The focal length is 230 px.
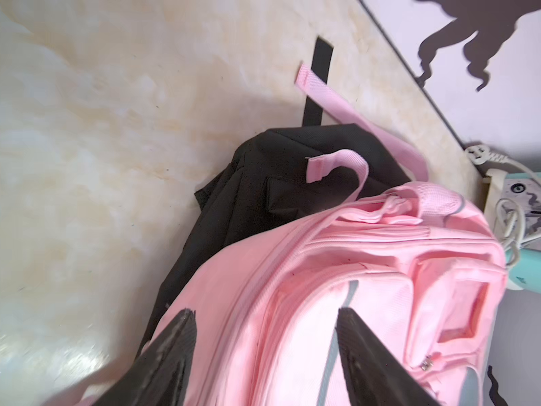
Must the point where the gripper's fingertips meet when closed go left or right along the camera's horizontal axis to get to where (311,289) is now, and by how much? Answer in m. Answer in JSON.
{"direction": "right", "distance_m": 0.029}

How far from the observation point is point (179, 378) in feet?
0.268

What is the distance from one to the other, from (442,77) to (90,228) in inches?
20.87

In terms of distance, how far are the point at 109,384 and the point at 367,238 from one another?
225 millimetres

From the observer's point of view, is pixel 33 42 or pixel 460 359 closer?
pixel 33 42

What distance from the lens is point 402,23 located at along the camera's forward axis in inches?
13.28

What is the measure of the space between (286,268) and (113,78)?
7.14 inches

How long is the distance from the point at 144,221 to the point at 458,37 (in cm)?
46.9

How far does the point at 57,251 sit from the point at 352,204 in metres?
0.215

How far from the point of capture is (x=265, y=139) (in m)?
0.205

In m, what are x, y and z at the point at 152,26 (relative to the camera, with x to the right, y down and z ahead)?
(-0.095, -0.132, 0.175)

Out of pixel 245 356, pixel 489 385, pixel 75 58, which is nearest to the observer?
pixel 245 356

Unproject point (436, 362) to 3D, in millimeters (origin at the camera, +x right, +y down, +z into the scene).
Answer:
(173, 156, 247)

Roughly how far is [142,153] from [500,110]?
56.7cm

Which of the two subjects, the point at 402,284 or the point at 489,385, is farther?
the point at 489,385

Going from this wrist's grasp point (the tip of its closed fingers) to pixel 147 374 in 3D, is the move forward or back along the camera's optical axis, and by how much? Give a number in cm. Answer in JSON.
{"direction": "back", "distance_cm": 3.4}

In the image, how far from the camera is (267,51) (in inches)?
8.94

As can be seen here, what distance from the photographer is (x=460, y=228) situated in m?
0.232

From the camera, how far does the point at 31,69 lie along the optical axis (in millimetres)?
141

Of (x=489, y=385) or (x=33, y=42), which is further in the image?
(x=489, y=385)

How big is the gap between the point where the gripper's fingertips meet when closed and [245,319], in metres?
0.037

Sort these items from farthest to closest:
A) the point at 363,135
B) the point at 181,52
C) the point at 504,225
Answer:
the point at 504,225
the point at 363,135
the point at 181,52

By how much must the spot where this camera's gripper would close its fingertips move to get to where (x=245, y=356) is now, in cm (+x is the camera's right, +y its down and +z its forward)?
(-1.1, 3.3, 3.3)

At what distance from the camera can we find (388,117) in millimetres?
329

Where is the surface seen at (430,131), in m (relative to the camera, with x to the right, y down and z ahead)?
(0.267, -0.113, 0.386)

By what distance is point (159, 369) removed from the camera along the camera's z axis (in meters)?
0.066

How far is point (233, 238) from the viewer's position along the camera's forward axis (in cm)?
19.5
